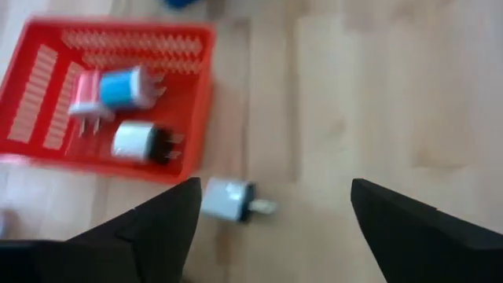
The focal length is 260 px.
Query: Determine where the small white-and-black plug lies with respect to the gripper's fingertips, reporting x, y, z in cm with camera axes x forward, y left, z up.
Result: 7.5, 2.8, -2.1
